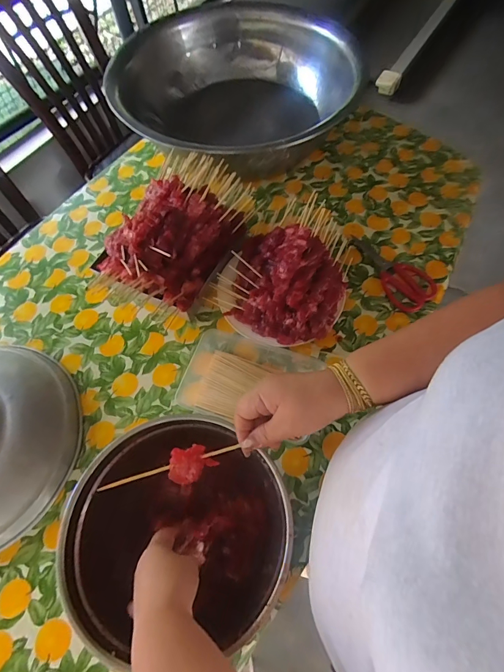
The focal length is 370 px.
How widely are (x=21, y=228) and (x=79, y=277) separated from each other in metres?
0.68

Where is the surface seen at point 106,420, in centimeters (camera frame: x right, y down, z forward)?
(-25.4, 14.8, 66.0)

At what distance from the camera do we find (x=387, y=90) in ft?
7.70

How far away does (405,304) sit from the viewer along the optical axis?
740mm

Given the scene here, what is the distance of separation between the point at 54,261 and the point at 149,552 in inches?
26.35

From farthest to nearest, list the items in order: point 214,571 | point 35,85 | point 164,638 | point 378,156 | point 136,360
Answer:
point 35,85
point 378,156
point 136,360
point 214,571
point 164,638

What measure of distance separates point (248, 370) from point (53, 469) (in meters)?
0.36

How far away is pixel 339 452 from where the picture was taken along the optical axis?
0.37m

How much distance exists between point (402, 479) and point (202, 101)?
3.710 ft

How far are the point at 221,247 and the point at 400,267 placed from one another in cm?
38.1

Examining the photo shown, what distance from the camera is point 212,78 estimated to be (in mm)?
1085

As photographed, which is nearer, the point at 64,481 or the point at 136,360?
the point at 64,481

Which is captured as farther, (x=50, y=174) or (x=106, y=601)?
(x=50, y=174)

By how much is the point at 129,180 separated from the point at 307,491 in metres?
0.84

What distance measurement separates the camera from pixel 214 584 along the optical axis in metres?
0.50

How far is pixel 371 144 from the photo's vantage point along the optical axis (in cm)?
97.4

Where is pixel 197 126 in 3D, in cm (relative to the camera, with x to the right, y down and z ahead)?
(-14.9, -58.6, 104.0)

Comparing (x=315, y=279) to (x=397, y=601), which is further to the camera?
(x=315, y=279)

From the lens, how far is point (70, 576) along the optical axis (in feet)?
1.43

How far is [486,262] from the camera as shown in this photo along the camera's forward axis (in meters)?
1.79

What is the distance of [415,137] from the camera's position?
3.194 feet

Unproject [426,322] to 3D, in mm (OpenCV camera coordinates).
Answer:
(180, -14, 371)

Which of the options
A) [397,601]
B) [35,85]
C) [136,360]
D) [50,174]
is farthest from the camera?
[50,174]
